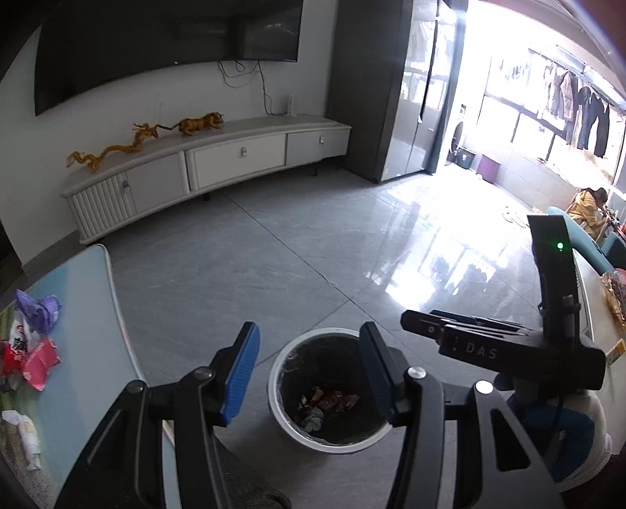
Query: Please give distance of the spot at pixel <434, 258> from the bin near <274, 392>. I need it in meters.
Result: 1.057 meters
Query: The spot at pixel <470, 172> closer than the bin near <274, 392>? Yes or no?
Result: no
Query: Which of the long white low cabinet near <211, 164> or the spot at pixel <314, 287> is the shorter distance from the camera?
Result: the spot at pixel <314, 287>
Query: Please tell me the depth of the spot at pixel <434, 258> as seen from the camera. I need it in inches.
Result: 43.9 inches
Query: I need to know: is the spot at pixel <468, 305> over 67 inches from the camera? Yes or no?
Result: no
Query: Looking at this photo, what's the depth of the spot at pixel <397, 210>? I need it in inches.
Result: 56.0 inches
